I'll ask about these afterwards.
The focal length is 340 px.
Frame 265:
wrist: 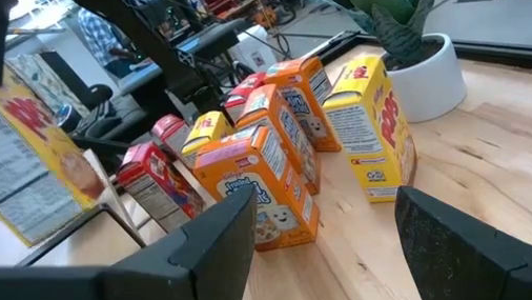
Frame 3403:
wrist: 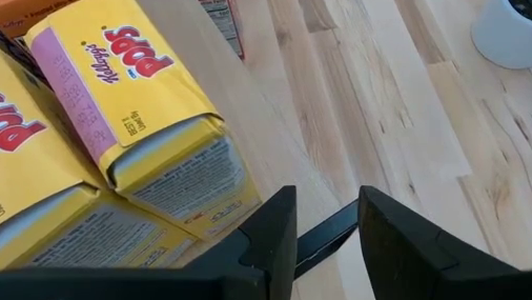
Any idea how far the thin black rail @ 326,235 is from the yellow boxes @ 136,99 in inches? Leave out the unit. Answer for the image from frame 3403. 4.6
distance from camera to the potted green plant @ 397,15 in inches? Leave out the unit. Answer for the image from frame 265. 14.5
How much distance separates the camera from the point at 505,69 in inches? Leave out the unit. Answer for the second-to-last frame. 16.1
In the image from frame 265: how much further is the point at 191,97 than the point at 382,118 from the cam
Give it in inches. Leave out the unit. 18.2
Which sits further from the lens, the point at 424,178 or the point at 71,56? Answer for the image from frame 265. point at 71,56
